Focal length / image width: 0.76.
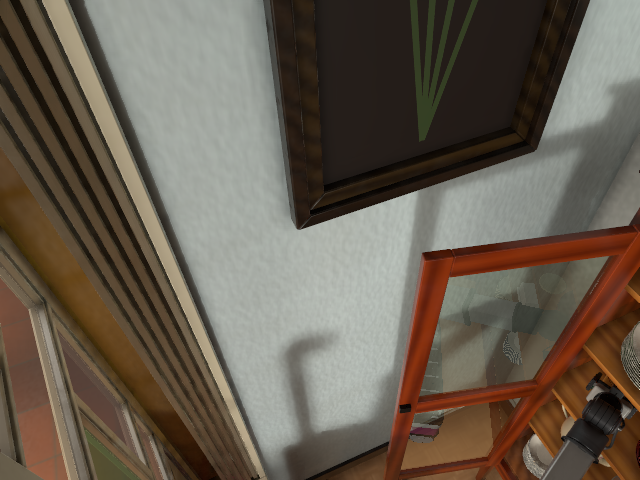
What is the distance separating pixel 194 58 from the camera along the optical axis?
67.0 cm

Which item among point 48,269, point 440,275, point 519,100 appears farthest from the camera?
point 48,269

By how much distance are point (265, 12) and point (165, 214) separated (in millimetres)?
372

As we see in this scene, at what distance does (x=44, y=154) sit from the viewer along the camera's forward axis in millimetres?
662

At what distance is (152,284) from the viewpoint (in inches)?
35.64

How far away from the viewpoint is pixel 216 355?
1.186 meters

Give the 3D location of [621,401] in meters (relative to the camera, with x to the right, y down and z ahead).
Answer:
(0.784, 0.420, 1.269)

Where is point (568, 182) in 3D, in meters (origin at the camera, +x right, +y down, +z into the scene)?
(0.654, -0.151, 1.284)

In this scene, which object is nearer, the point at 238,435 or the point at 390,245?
the point at 390,245

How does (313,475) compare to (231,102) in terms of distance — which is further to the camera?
(313,475)

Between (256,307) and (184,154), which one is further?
(256,307)

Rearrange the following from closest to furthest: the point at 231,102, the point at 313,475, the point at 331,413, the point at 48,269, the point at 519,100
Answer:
1. the point at 231,102
2. the point at 519,100
3. the point at 48,269
4. the point at 331,413
5. the point at 313,475

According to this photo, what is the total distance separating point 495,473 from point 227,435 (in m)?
1.385

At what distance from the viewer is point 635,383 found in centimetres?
116.9

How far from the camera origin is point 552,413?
5.472 feet

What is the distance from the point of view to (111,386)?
1.333 metres

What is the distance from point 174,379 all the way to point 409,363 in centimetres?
55.3

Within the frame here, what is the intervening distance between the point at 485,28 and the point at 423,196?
14.65 inches

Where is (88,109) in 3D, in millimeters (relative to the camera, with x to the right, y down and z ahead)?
(-305, -172, 644)

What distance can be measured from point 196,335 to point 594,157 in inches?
42.22

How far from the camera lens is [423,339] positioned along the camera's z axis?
3.494ft

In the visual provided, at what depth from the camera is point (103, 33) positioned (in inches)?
23.80

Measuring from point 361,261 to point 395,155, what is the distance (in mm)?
309
